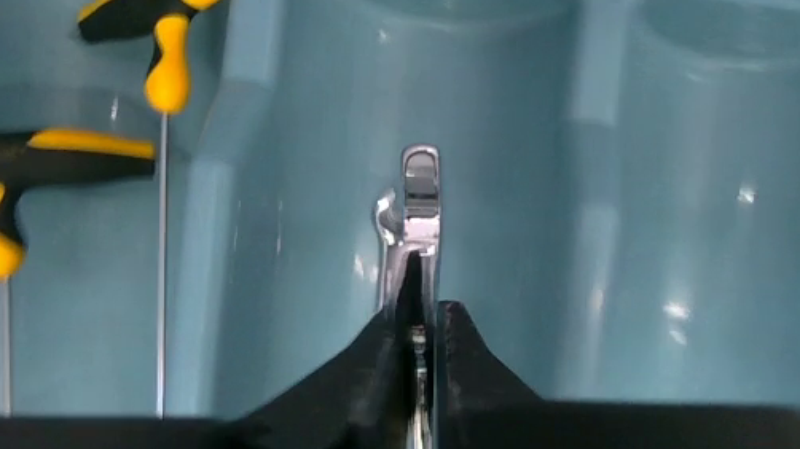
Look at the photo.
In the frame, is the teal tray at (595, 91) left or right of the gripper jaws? Right.
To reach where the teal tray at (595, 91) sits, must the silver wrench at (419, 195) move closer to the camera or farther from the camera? Farther.
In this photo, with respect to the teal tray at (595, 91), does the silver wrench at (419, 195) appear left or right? Left.
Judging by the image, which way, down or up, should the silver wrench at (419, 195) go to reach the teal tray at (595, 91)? Up.
